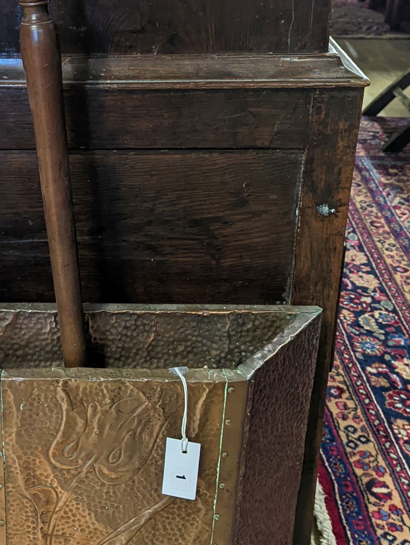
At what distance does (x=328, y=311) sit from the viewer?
136cm

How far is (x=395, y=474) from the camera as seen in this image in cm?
203

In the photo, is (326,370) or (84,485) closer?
(84,485)

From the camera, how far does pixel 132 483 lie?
1.12m

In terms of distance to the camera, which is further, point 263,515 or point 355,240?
point 355,240

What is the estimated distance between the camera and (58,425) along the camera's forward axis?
42.4 inches

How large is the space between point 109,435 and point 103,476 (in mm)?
60

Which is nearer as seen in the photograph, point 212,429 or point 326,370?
point 212,429

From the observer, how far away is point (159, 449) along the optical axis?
1107 millimetres

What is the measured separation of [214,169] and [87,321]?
0.91ft

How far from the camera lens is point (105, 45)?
3.77 ft

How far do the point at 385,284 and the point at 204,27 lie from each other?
1727 millimetres

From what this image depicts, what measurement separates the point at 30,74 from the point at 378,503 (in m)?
1.30

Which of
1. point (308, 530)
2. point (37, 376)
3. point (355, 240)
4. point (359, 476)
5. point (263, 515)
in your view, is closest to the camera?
point (37, 376)

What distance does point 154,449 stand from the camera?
1.11 m

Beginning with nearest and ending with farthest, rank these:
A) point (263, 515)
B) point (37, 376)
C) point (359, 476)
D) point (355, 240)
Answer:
1. point (37, 376)
2. point (263, 515)
3. point (359, 476)
4. point (355, 240)

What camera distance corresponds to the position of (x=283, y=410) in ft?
4.03

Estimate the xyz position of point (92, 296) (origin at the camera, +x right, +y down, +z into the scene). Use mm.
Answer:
(-169, 35, 1320)

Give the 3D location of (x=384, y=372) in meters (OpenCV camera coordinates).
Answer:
(0.46, 0.25, 2.36)

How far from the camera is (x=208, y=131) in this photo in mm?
1205

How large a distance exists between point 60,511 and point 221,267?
0.42 meters

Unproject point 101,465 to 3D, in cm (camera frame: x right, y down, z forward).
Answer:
(-13, 24, 111)

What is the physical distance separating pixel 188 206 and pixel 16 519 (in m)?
0.48
